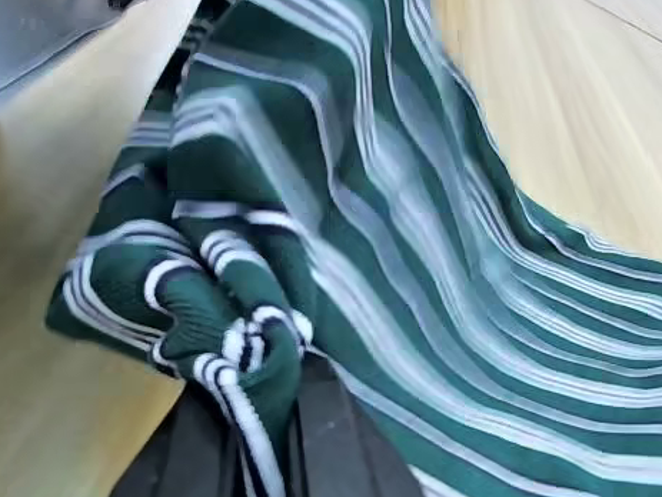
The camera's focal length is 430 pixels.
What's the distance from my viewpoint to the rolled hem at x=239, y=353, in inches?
Approximately 2.6 inches.
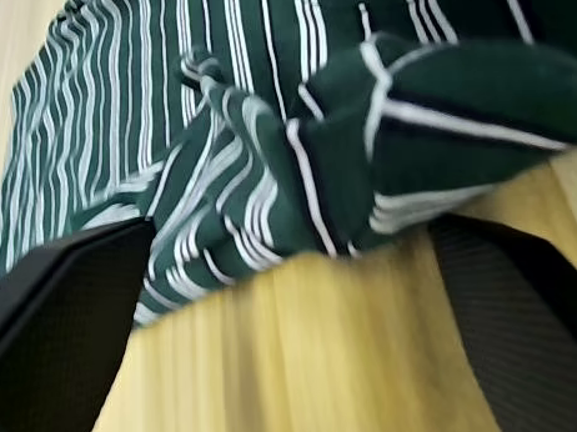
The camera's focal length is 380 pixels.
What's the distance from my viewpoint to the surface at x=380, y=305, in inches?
Approximately 4.2 inches.
